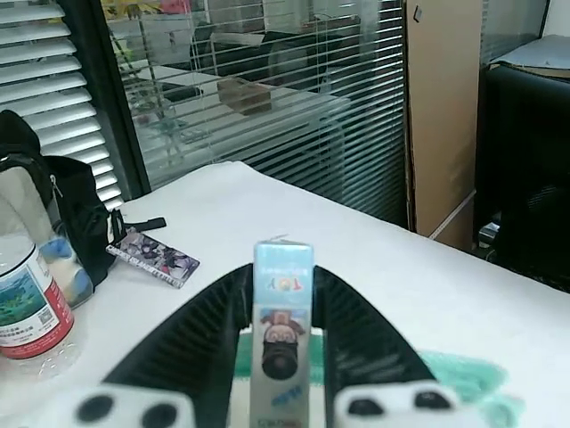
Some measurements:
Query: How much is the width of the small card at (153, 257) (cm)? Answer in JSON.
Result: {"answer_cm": 4}
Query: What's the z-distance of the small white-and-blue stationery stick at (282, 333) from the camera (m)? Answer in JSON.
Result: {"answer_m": 0.13}
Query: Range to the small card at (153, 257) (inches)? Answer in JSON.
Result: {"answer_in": 18}
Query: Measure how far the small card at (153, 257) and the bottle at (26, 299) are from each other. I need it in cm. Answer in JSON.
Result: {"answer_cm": 14}
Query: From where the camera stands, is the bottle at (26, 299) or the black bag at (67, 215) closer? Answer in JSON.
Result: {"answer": "bottle"}
